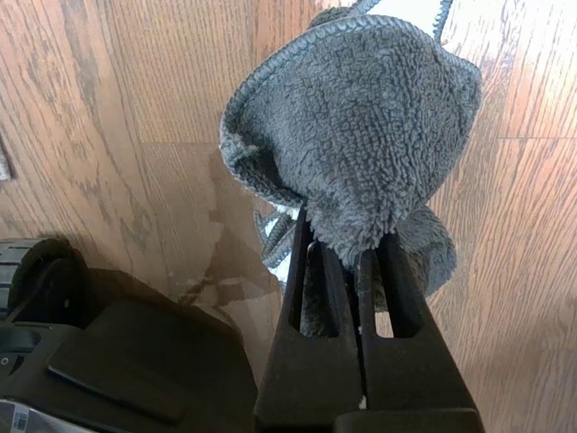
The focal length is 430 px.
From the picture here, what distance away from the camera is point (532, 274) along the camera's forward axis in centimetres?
52.3

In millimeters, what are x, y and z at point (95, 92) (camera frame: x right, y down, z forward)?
(-196, -126, 439)

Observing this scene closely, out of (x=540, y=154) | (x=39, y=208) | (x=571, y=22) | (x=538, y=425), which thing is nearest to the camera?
(x=571, y=22)

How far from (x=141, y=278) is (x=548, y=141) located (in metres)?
0.503

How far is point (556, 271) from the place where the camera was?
0.518 meters

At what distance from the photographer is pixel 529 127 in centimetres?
43.4

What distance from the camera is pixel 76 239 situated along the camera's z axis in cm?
52.9

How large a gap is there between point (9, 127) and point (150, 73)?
17.1 cm

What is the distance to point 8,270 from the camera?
43.3 centimetres

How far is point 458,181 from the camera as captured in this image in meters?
0.468

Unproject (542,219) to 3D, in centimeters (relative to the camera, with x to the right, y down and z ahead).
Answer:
(29.7, 0.3, 48.5)

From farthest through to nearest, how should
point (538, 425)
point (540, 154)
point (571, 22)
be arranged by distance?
point (538, 425), point (540, 154), point (571, 22)

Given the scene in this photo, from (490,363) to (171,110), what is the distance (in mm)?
545

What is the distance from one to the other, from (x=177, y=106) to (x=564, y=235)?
1.528ft

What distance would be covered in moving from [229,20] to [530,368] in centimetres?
60.8

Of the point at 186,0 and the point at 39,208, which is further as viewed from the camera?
the point at 39,208

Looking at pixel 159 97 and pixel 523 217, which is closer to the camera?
pixel 159 97

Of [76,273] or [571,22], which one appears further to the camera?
[76,273]

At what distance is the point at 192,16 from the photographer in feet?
1.309

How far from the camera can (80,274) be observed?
54.2cm

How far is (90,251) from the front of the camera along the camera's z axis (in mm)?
535

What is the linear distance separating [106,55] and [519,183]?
0.453 meters

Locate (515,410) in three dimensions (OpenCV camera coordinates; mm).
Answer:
(354, 303, 646)
